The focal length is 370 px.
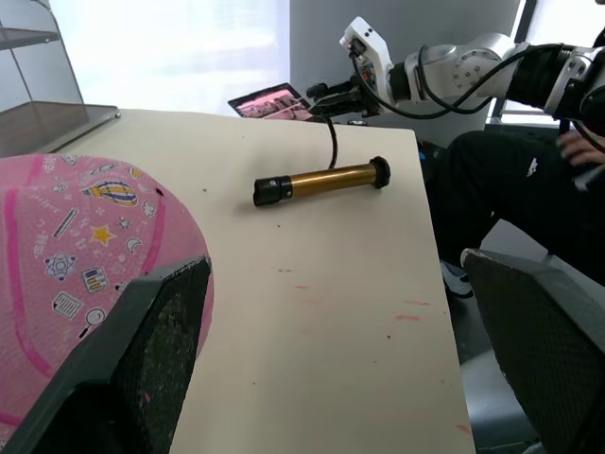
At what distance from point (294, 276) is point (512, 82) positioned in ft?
0.974

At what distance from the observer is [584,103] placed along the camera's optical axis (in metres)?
0.340

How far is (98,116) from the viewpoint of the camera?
0.729 meters

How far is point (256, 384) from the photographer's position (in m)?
0.268

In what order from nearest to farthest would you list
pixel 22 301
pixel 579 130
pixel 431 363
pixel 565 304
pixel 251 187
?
1. pixel 565 304
2. pixel 22 301
3. pixel 431 363
4. pixel 579 130
5. pixel 251 187

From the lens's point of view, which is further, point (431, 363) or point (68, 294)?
point (431, 363)

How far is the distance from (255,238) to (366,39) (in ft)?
0.875

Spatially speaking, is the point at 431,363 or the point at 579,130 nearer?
the point at 431,363

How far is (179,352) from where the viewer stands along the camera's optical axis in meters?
0.079

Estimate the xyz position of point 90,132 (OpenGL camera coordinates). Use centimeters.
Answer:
(-40.2, 18.2, -70.6)

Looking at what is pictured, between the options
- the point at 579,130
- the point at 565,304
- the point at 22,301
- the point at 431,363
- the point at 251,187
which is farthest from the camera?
the point at 251,187

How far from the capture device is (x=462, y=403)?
0.256 meters

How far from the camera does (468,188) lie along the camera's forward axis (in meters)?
0.892

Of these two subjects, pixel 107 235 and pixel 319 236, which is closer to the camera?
pixel 107 235

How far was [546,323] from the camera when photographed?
0.226 feet

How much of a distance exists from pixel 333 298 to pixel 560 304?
0.279 m

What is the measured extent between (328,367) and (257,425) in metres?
0.065

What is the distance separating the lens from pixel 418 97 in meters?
0.453

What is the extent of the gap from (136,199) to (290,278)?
0.195 meters

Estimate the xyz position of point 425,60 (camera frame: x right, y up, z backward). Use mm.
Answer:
(141, 193, -427)

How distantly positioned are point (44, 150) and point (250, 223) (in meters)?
0.406

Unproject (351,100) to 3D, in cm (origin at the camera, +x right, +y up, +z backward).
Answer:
(6.5, 17.0, -49.8)

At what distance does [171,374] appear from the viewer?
0.075 m
